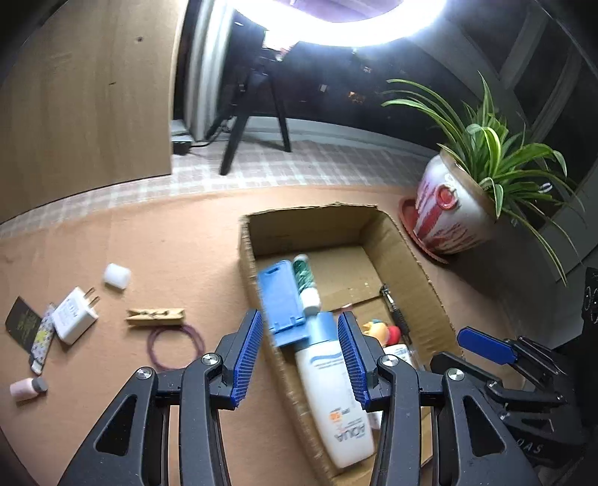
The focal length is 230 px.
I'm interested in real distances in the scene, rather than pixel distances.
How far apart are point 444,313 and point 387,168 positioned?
387 mm

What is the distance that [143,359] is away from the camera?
0.15m

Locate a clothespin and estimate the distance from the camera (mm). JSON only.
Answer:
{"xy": [155, 317], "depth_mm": 169}

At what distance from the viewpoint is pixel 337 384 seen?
0.16 m

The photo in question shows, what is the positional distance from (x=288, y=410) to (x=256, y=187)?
0.28m

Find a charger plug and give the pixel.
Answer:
[75,318]

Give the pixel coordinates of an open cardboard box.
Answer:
(247, 239)

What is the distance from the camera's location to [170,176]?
28.4cm

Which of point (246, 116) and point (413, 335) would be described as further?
point (246, 116)

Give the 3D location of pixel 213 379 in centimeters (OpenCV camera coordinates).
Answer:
(-3.2, 4.6, 7.2)

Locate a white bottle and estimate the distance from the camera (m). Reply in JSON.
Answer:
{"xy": [333, 393], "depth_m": 0.157}

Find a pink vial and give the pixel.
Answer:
(28, 389)

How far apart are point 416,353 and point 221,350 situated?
22.6 cm

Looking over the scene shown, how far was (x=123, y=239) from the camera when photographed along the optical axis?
0.21 metres

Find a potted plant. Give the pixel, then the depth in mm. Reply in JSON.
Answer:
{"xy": [449, 213], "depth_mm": 263}

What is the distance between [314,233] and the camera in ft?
0.82

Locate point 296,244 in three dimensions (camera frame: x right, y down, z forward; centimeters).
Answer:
(-0.4, -1.2, 25.2)

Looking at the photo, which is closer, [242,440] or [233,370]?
[233,370]

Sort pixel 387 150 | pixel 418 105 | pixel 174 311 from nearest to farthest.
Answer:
pixel 174 311
pixel 418 105
pixel 387 150

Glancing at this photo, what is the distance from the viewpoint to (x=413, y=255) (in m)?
0.23

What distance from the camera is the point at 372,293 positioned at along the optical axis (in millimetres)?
256

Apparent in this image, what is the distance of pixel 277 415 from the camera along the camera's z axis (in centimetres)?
16.4

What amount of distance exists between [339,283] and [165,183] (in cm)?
26.9
